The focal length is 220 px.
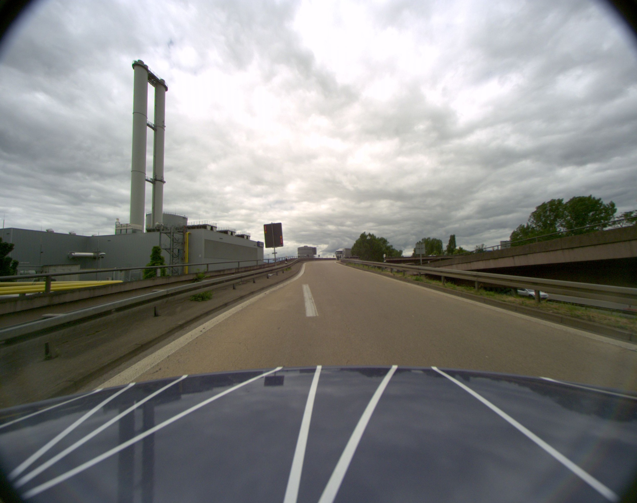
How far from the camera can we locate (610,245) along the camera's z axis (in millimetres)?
9094

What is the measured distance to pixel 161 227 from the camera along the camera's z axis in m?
56.5

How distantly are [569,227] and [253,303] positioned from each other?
300 ft

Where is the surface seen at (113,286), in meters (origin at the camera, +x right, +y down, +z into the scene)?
(-13.16, 2.05, 14.29)

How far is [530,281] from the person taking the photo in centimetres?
1758

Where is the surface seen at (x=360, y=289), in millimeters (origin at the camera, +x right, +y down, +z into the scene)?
(1893, 1686, 10499)

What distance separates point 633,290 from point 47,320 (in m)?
22.2

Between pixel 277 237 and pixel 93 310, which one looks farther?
pixel 277 237

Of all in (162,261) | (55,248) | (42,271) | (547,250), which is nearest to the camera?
(547,250)

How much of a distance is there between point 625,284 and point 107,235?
9704 centimetres

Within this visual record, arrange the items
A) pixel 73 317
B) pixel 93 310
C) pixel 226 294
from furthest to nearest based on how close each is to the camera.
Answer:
pixel 226 294 → pixel 93 310 → pixel 73 317

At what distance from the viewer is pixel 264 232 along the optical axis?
1499 centimetres

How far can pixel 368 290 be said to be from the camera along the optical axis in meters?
10.2

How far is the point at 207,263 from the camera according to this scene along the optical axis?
200ft

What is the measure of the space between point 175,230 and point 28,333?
6291 cm

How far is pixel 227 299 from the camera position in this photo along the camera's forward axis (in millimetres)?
7697

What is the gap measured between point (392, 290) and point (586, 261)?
8.78 meters

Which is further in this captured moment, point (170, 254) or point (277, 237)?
point (170, 254)

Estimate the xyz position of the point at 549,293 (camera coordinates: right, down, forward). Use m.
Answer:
(5.56, 0.96, 5.41)

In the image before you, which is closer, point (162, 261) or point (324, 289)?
point (324, 289)

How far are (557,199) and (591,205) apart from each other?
10.2 metres

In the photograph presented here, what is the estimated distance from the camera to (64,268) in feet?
155

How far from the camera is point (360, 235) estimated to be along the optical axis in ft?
137
